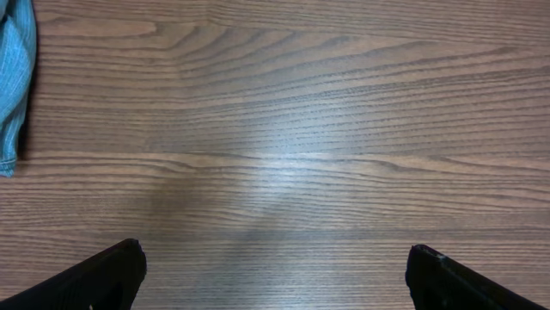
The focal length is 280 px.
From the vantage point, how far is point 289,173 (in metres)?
0.266

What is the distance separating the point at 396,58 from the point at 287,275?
24.0 cm

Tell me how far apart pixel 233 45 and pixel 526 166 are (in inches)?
13.00

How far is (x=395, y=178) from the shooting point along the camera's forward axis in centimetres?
27.7

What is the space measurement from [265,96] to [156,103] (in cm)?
10.1

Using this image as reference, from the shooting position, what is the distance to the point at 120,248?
8.3cm

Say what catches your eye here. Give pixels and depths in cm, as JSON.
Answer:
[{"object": "table", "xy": [275, 128], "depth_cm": 26.7}]

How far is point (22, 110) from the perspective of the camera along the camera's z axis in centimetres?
23.2

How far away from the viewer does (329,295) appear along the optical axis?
0.264 metres

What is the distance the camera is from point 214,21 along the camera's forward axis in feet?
0.874

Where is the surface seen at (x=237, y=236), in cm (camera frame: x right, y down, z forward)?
(-3.6, 7.4, 25.8)

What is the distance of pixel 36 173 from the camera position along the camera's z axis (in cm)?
24.2

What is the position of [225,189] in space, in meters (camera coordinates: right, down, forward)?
(-0.047, 0.031, 0.259)

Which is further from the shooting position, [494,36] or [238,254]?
[494,36]

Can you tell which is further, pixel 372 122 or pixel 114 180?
pixel 372 122

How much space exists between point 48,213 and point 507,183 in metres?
0.446

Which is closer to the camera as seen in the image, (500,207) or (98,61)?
(98,61)

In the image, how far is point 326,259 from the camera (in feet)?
0.871
